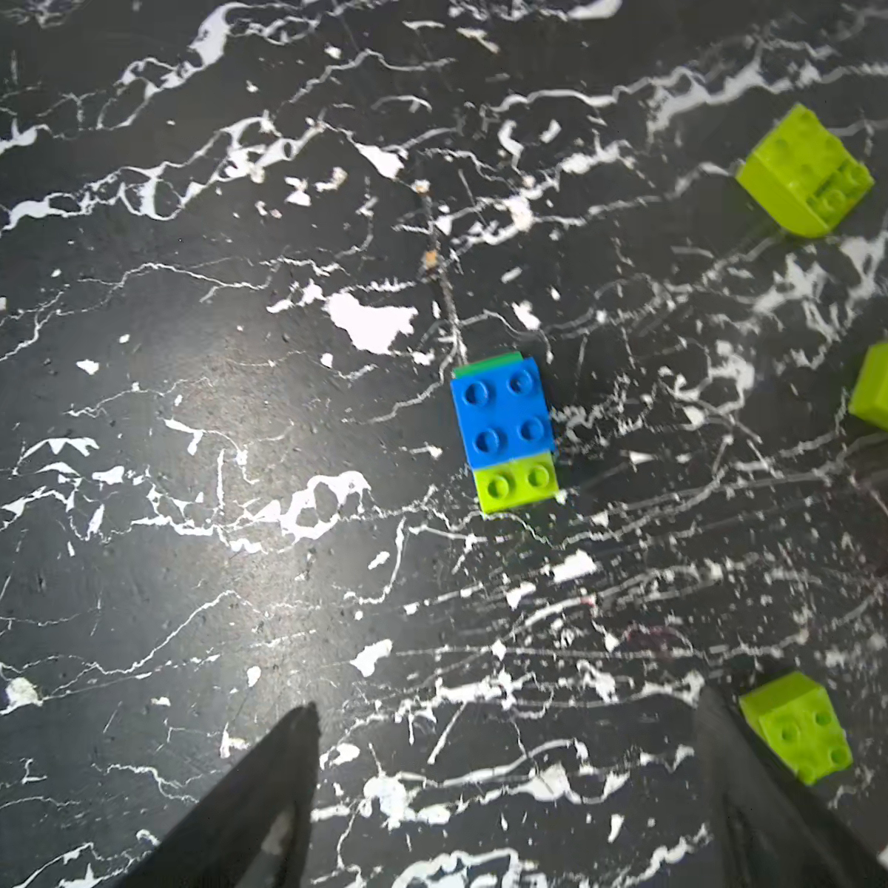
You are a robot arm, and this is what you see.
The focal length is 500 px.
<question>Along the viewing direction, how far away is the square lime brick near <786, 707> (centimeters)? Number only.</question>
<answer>21.5</answer>
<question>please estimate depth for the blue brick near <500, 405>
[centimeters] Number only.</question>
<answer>17.7</answer>
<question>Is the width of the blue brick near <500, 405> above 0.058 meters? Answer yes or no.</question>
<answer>No.</answer>
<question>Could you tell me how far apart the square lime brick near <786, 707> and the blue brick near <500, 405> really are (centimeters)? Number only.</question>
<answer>17.5</answer>
